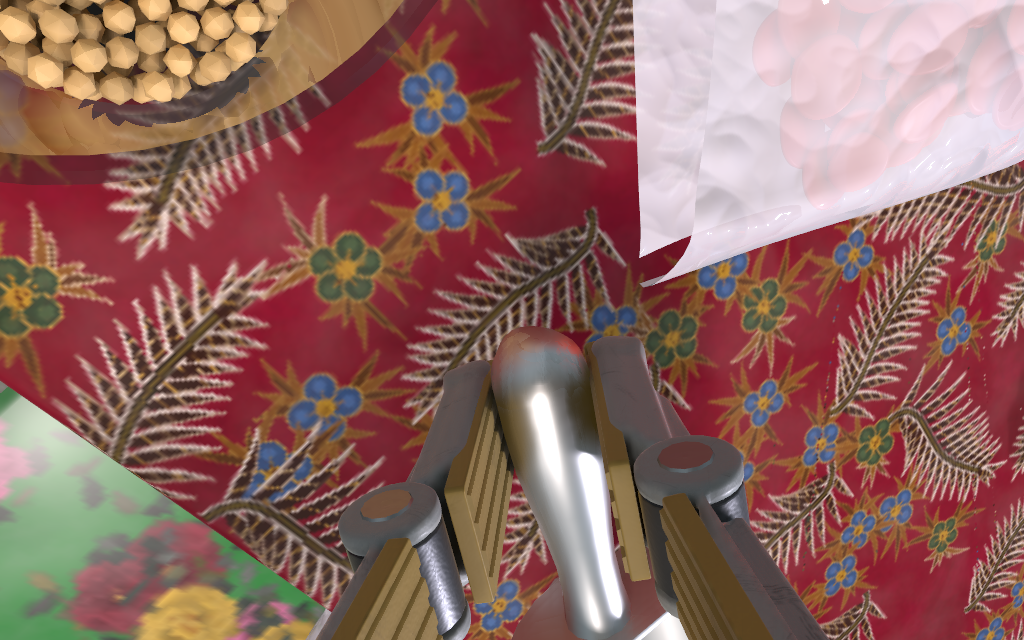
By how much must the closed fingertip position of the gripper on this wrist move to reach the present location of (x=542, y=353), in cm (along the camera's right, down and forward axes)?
(-0.2, -1.7, -1.1)

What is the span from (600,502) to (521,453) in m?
0.025

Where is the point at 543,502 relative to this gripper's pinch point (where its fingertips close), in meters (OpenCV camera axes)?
(-0.001, 0.017, 0.005)

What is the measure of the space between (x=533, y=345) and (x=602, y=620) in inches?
3.18

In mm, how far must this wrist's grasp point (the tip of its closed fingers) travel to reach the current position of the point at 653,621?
66

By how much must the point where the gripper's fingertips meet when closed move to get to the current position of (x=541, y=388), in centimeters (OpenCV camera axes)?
(-0.2, -1.0, -1.1)

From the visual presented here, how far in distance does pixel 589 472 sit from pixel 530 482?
13 millimetres

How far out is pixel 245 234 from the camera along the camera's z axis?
0.247 meters

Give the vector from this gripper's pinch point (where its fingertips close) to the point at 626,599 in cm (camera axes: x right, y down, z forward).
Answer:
(2.1, 4.8, 3.1)

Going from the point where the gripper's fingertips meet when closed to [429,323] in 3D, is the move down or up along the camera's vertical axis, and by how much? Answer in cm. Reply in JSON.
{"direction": "up", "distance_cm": 2.3}

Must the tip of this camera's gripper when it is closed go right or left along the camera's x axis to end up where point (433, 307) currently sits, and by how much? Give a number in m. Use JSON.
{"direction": "left", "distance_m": 0.037}

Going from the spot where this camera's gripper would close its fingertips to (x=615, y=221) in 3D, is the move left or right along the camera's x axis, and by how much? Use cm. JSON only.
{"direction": "right", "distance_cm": 3.1}

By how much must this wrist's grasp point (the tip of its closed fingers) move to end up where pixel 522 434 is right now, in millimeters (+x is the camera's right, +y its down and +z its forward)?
(-6, 0, -5)

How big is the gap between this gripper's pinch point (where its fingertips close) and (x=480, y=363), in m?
0.023

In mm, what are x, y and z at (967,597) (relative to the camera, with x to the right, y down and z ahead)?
(272, 166, 464)

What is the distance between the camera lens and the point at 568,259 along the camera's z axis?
295 millimetres

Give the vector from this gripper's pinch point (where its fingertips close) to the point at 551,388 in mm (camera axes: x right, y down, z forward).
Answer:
(0, -10, -11)

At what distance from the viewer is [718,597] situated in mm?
93

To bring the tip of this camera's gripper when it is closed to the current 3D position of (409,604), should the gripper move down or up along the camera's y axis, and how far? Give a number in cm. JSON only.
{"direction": "down", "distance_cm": 1.9}

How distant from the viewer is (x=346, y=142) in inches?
9.89
